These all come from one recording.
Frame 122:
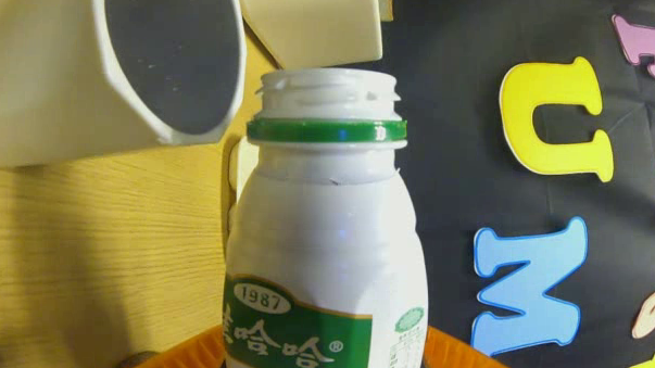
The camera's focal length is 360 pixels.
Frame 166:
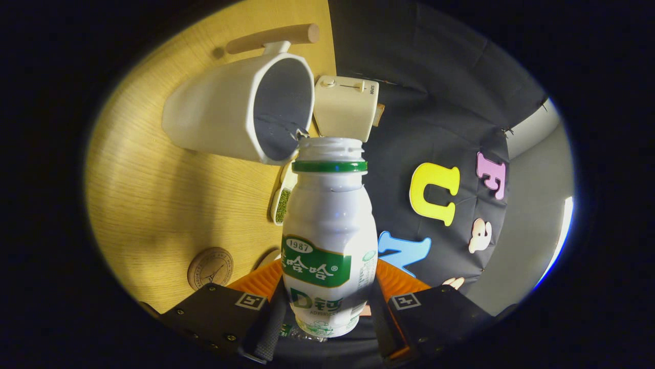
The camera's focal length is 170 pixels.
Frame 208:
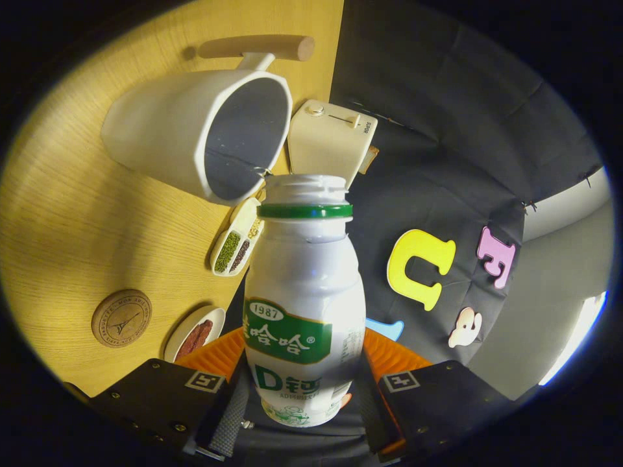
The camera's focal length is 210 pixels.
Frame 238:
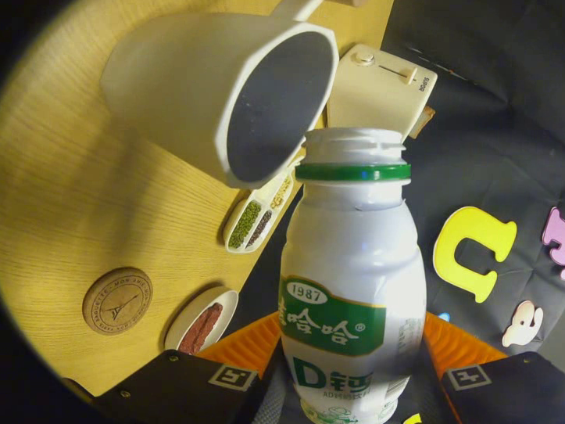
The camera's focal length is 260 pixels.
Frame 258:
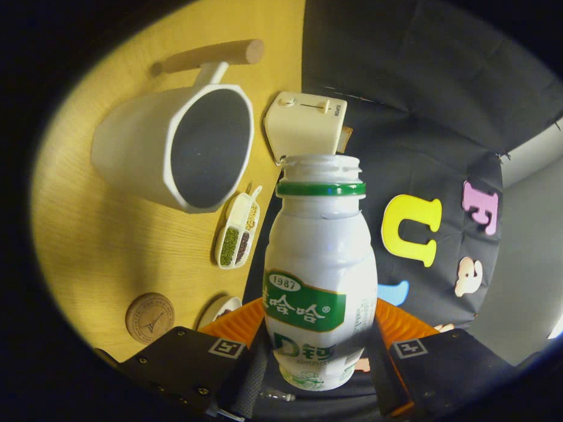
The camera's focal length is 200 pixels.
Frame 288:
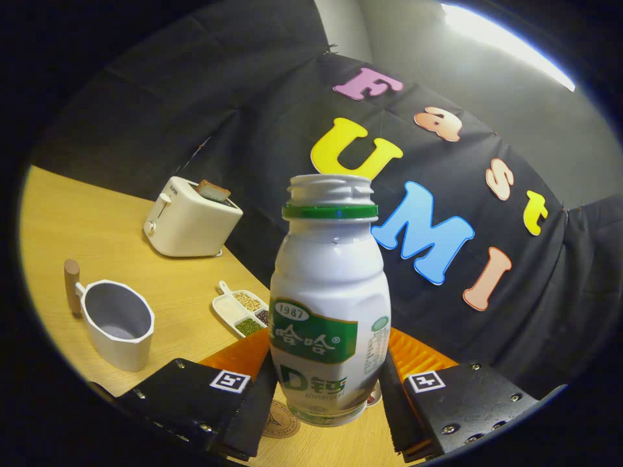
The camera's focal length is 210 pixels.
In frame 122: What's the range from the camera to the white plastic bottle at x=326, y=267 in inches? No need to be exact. 3 in
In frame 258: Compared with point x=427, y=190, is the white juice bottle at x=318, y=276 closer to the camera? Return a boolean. true
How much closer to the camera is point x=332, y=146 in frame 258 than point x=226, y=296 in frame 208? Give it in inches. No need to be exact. 7 in
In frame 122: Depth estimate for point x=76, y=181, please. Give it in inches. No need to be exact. 7 in
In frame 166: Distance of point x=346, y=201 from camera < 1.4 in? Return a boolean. false
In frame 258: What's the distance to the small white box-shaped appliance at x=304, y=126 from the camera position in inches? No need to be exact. 16 in
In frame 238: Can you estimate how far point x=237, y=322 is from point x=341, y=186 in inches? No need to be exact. 32 in
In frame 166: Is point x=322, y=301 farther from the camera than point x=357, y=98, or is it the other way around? point x=357, y=98
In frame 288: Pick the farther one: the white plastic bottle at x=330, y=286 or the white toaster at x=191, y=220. the white toaster
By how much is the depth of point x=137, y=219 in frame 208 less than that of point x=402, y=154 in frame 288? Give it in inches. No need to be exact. 23 in
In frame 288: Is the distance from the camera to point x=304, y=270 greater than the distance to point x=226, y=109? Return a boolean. false
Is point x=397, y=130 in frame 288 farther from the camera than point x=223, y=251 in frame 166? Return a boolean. true
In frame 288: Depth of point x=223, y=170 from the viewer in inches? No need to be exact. 36 in
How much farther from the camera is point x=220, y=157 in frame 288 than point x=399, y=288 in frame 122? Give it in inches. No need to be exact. 33 in
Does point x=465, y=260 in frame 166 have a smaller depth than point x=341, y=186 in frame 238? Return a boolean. false
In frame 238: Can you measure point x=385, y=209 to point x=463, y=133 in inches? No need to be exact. 38 in
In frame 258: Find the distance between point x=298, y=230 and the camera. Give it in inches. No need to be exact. 3 in
